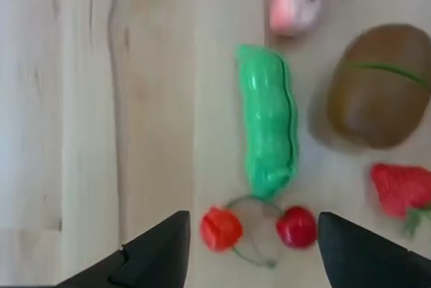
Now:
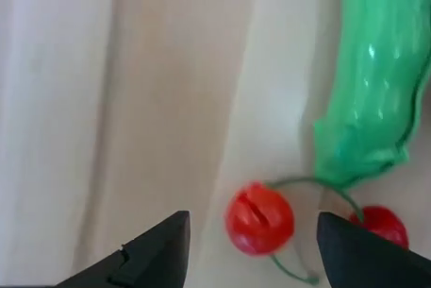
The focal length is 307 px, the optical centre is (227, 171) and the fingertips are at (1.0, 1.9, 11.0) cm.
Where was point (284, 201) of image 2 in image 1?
[233, 216]
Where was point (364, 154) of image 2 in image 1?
[265, 176]
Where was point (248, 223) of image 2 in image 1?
[211, 232]
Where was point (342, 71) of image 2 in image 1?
[248, 129]
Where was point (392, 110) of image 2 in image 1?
[277, 146]
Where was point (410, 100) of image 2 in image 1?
[287, 138]
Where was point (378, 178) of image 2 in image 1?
[287, 188]
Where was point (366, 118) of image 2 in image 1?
[264, 154]
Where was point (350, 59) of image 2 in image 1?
[250, 122]
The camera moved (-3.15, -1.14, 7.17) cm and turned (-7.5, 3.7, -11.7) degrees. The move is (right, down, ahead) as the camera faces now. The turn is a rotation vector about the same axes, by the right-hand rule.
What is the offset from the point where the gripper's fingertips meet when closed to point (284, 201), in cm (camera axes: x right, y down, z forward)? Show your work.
In image 1: (233, 216)
Lens distortion: small
Without the rotation = (233, 216) rotated by (7.5, -3.7, 11.7) degrees = (208, 174)
Shift in x = 208 - 284 = -76 px
Pixels from centre = 208 - 227 = -19 px
Depth = (focal length * move right - pixels from centre * move ahead) / shift = (307 * (-3.15) - (-19) * 7.17) / (-76) = (-967.05 - (-136.23)) / (-76) = -830.82 / (-76) = 10.9 cm
Right of the camera = (x - centre x) * depth / focal length = (284 - 227) * 10.9 / 307 = 2.0 cm
Down from the camera = (y - centre y) * depth / focal length = (201 - 171) * 10.9 / 307 = 1.1 cm
From the fingertips = (right, down, depth) - fingertips = (2.0, 1.1, 10.9) - (1.0, 1.9, 11.0) = (1.0, -0.8, -0.1) cm
Between the fingers? yes
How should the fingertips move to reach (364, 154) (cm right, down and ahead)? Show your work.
In image 1: (265, 176)
Lens distortion: small
Without the rotation = (265, 176) rotated by (7.5, -3.7, 11.7) degrees = (248, 142)
Shift in x = 248 - 364 = -116 px
Pixels from centre = 248 - 227 = 21 px
Depth = (focal length * move right - pixels from centre * move ahead) / shift = (307 * (-3.15) - 21 * 7.17) / (-116) = (-967.05 - 150.57) / (-116) = -1117.62 / (-116) = 9.6 cm
Right of the camera = (x - centre x) * depth / focal length = (364 - 227) * 9.6 / 307 = 4.3 cm
Down from the camera = (y - centre y) * depth / focal length = (154 - 171) * 9.6 / 307 = -0.5 cm
From the fingertips = (right, down, depth) - fingertips = (4.3, -0.5, 9.6) - (1.0, 1.9, 11.0) = (3.3, -2.4, -1.4) cm
Between the fingers? no
